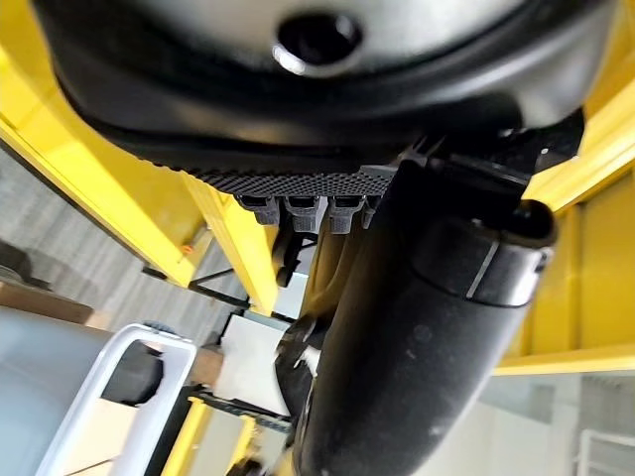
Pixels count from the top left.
**Question:** depth of the point at (411, 354)
Report lengths in centimetres. Leave out the unit.
**Answer:** 7.3

**Question:** Quick one: depth of the point at (99, 299) (centimetres)? Leave out the unit.
**Answer:** 111.4

**Question:** What's nearer the camera in this picture, the point at (371, 357) or the point at (29, 376)?
**Answer:** point at (371, 357)

**Question:** How far from the camera would you say the point at (410, 389) is (centimetres)? Leave out the unit.
**Answer:** 7.7

**Question:** distance camera the point at (165, 163)
Report lengths in centimetres. Leave out the unit.
**Answer:** 7.1

**Question:** What's the camera's distance to the point at (487, 104) (centimetres)? Leave out the unit.
**Answer:** 5.2

